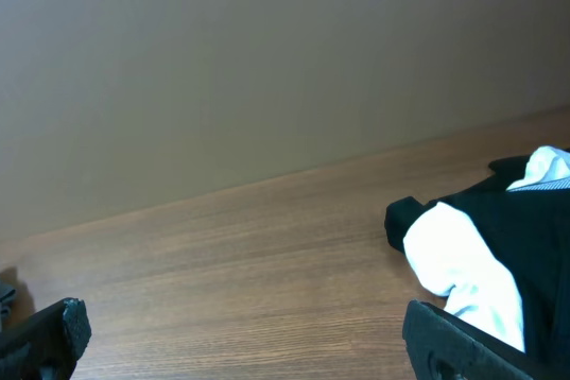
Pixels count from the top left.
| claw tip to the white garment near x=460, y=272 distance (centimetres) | 26.1 |
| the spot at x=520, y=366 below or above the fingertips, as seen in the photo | below |
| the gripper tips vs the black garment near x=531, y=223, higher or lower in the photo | lower |
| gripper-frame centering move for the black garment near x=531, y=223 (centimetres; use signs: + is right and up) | (26.6, -9.1) |
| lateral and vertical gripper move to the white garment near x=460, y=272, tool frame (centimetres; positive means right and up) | (17.6, -10.9) |
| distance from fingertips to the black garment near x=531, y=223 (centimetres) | 35.0 |
